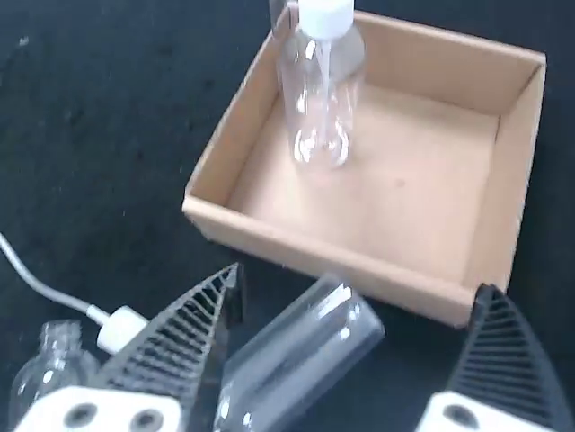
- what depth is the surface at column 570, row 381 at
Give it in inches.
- The camera is 8.2 inches from the surface at column 570, row 381.
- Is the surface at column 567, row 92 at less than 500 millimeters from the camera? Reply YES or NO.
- YES
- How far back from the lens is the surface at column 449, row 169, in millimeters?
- Approximately 257 millimeters.
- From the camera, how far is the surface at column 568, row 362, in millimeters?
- Maybe 211 millimeters.
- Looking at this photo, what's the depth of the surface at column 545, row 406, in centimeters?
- Close to 7.5 centimeters.
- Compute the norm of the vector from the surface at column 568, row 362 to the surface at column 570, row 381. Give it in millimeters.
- They're about 9 millimeters apart.
